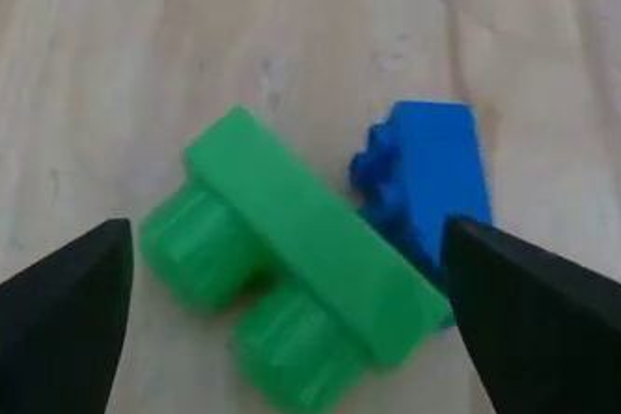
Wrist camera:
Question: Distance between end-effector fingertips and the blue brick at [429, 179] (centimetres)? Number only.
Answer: 4.4

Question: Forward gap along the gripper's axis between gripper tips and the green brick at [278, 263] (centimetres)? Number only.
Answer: 2.0

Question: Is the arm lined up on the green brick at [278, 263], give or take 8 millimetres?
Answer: No

